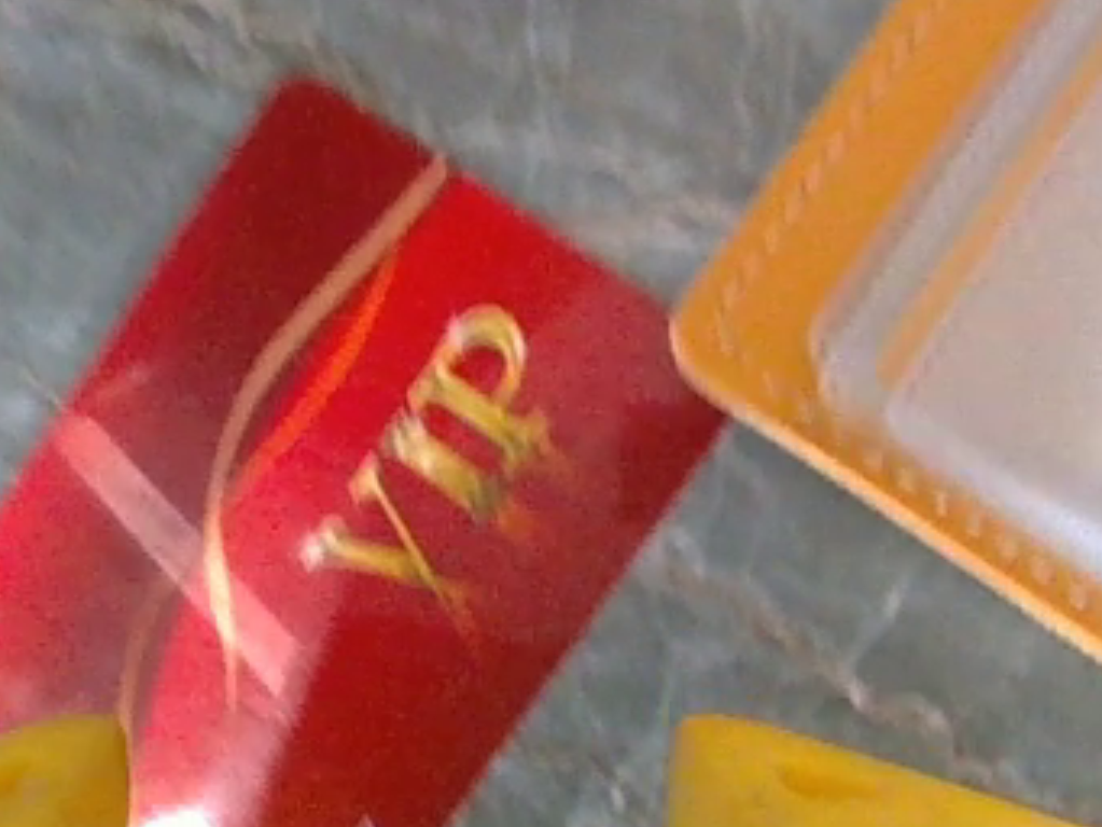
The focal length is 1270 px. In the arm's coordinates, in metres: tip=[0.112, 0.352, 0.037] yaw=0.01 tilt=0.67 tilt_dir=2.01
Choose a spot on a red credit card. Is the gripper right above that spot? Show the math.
Red credit card: pixel (379, 434)
Spot straight below the gripper: (471, 729)
Gap right in the image ~ -0.008 m
Gap up in the image ~ 0.026 m
Image right, in the arm's axes = (cos(yaw), sin(yaw)) = (cos(0.01), sin(0.01)) = (1.000, 0.010)
Image up, in the arm's axes = (-sin(yaw), cos(yaw)) = (-0.010, 1.000)
Move = gap right * image right + gap up * image up = -0.008 * (1.000, 0.010) + 0.026 * (-0.010, 1.000) = (-0.008, 0.026) m
Target = tip + move = (0.112, 0.352) + (-0.008, 0.026) = (0.104, 0.378) m
Distance to move = sqrt((-0.008)**2 + 0.026**2) = 0.027 m
Lined up (within 0.02 m)? 0.027 >= 0.02, so no
